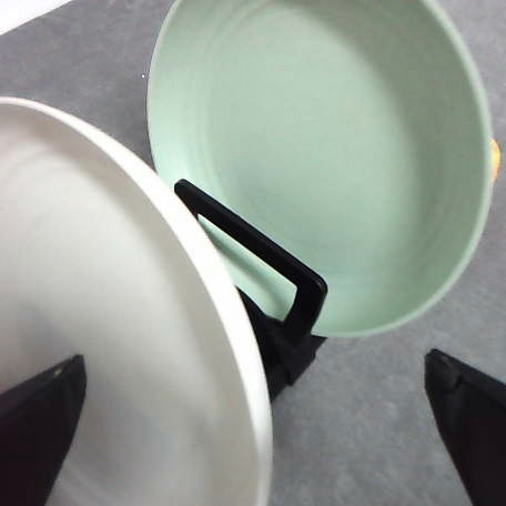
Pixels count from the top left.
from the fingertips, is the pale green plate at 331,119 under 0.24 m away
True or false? True.
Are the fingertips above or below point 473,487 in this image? Above.
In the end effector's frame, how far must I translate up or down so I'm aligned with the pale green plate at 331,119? 0.053 m up.
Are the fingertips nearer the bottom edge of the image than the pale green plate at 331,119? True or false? True.
